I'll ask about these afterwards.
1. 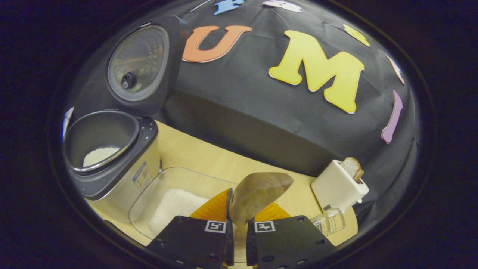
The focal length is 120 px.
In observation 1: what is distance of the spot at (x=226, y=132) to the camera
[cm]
48.9 centimeters

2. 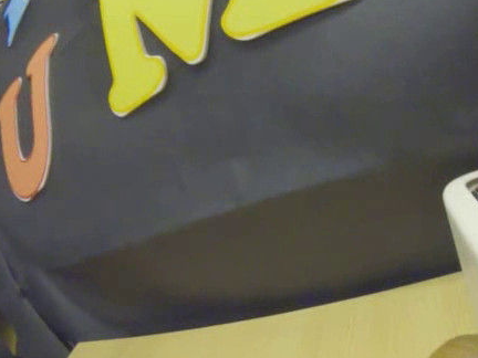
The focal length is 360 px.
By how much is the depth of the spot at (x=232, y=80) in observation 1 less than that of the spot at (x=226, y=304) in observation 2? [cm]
12.0 centimeters

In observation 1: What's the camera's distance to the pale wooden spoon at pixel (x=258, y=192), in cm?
7.5 centimeters

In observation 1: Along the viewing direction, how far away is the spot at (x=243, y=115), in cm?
43.0 centimeters

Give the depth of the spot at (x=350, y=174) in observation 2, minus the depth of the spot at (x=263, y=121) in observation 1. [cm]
-8.3 centimeters

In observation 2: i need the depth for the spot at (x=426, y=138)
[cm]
28.7 centimeters

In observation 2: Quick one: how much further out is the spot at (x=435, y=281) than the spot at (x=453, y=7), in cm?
12.4 centimeters

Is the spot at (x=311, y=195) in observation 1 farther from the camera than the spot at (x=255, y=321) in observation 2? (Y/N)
N

